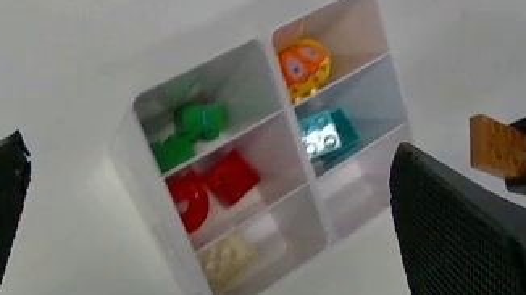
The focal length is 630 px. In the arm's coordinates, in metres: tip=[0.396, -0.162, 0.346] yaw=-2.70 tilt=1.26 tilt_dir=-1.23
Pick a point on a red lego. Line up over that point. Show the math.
Red lego: pixel (229, 178)
Going straight down, the gripper lands at: (80, 259)
Error right in the picture: about 0.104 m
Error up in the picture: about 0.063 m
Picture right, in the arm's axes = (cos(yaw), sin(yaw)) = (cos(-2.70), sin(-2.70)) = (-0.904, -0.427)
Picture up, in the arm's axes = (-sin(yaw), cos(yaw)) = (0.427, -0.904)
Move = error right * picture right + error up * picture up = 0.104 * (-0.904, -0.427) + 0.063 * (0.427, -0.904) = (-0.067, -0.101) m
Goal = tip + move = (0.396, -0.162) + (-0.067, -0.101) = (0.329, -0.263) m
Length of the move = sqrt((-0.067)^2 + (-0.101)^2) = 0.121 m
Lined up already (within 0.02 m)? 0.121 >= 0.02, so no
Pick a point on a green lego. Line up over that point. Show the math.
Green lego: pixel (202, 121)
Going straight down, the gripper lands at: (80, 259)
Error right in the picture: about 0.077 m
Error up in the picture: about 0.100 m
Picture right, in the arm's axes = (cos(yaw), sin(yaw)) = (cos(-2.70), sin(-2.70)) = (-0.904, -0.427)
Picture up, in the arm's axes = (-sin(yaw), cos(yaw)) = (0.427, -0.904)
Move = error right * picture right + error up * picture up = 0.077 * (-0.904, -0.427) + 0.100 * (0.427, -0.904) = (-0.027, -0.123) m
Goal = tip + move = (0.396, -0.162) + (-0.027, -0.123) = (0.369, -0.285) m
Length of the move = sqrt((-0.027)^2 + (-0.123)^2) = 0.126 m
Lined up already (within 0.02 m)? 0.126 >= 0.02, so no
